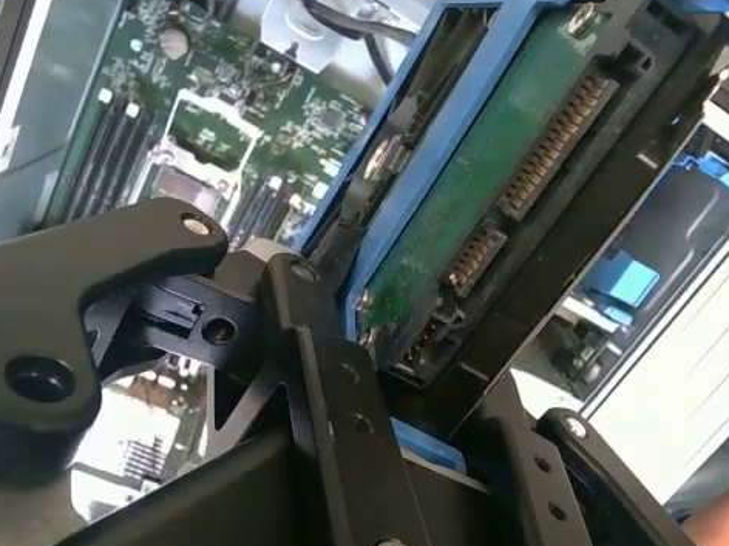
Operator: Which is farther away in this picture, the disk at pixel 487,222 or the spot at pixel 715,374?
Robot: The spot at pixel 715,374
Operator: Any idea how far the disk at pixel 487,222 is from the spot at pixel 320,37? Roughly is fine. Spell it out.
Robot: Thirty-one centimetres
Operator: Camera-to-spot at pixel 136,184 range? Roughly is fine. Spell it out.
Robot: Forty-nine centimetres
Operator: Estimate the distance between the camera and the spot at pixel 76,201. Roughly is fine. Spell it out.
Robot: Fifty centimetres
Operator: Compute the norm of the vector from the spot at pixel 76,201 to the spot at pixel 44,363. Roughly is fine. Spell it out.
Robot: Forty-eight centimetres
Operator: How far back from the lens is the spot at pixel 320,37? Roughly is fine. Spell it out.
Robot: Thirty-eight centimetres
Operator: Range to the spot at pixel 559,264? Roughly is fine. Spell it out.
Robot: Ten centimetres
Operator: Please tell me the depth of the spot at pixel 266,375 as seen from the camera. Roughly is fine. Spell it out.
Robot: Ten centimetres
